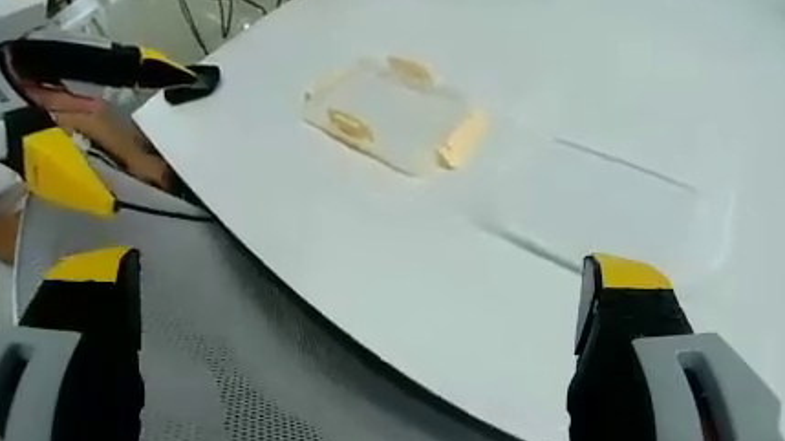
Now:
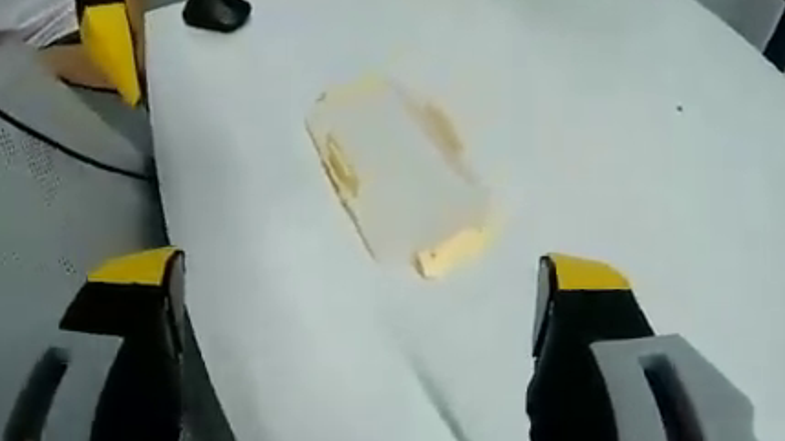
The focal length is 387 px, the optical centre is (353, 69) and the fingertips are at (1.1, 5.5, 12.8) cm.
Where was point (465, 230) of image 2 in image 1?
[462, 122]
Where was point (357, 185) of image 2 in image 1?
[369, 132]
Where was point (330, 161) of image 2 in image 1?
[340, 130]
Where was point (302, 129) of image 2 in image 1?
[303, 123]
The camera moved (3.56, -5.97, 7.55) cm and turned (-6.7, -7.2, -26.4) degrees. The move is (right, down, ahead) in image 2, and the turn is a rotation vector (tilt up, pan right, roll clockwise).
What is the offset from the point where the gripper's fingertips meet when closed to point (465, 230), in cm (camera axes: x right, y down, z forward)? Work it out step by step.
In image 1: (462, 122)
Lens distortion: too large to triangulate
Depth by eye ≈ 26.9 cm
Right of the camera ≈ 8.6 cm
Down from the camera ≈ 12.4 cm
From the fingertips = (right, down, depth) - fingertips = (8.6, 12.4, 26.9) - (1.1, 5.5, 12.8) = (7.5, 6.9, 14.1) cm
Between the fingers? no
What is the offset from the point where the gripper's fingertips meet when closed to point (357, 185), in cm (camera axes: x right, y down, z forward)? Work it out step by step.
In image 1: (369, 132)
Lens distortion: small
With the camera's turn undone = (369, 132) rotated by (6.7, 7.2, 26.4) degrees = (397, 100)
Parallax in y = 100 - 185 = -85 px
Pixels from centre = 100 - 69 = 31 px
Depth = (focal length * move down - pixels from centre * move ahead) / parallax = (387 * (-5.97) - 31 * 7.55) / (-85) = (-2310.39 - 234.05) / (-85) = -2544.44 / (-85) = 29.9 cm
Right of the camera ≈ 0.4 cm
Down from the camera ≈ 9.3 cm
From the fingertips = (right, down, depth) - fingertips = (0.4, 9.3, 29.9) - (1.1, 5.5, 12.8) = (-0.7, 3.8, 17.1) cm
Between the fingers? no
